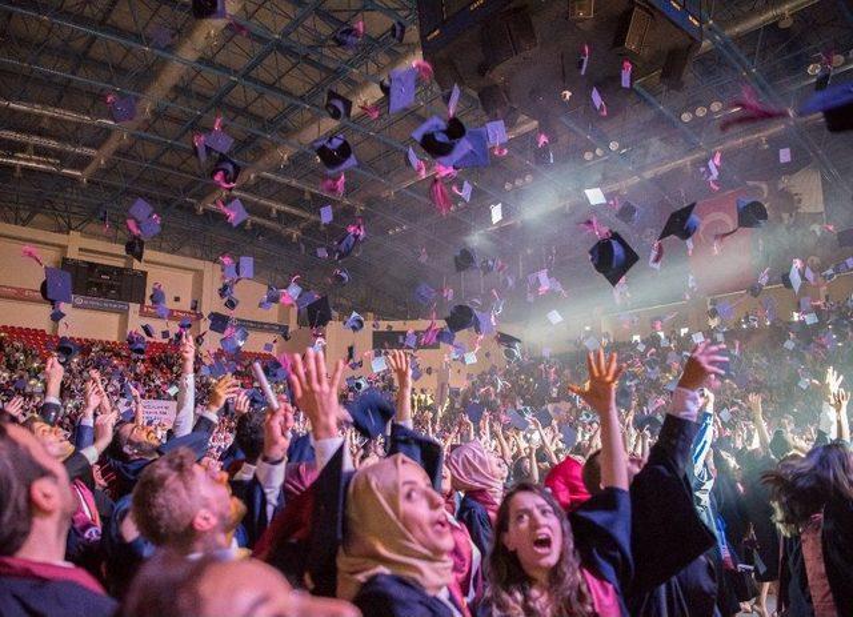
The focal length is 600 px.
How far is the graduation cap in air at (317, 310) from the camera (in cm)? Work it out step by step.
Edge pixels: (319, 297), (319, 328)
Real span: about 34.8 cm
Span in the image = 328 - 297 = 31 px
Depth = focal length * real span / span in the image = 600 * 34.8 / 31 = 673.5 cm
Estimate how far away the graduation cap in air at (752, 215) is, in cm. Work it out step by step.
Edge pixels: (737, 213), (768, 213)
Real span: about 31.7 cm
Span in the image = 768 - 737 = 31 px
Depth = focal length * real span / span in the image = 600 * 31.7 / 31 = 613.5 cm
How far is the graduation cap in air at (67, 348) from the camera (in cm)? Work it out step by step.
Edge pixels: (65, 336), (65, 364)
Real span: about 28.7 cm
Span in the image = 364 - 336 = 28 px
Depth = focal length * real span / span in the image = 600 * 28.7 / 28 = 615.0 cm
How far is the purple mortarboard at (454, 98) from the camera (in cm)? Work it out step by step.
Edge pixels: (458, 84), (449, 117)
Real span: about 34.1 cm
Span in the image = sqrt((458 - 449)^2 + (117 - 84)^2) = 34 px
Depth = focal length * real span / span in the image = 600 * 34.1 / 34 = 601.8 cm
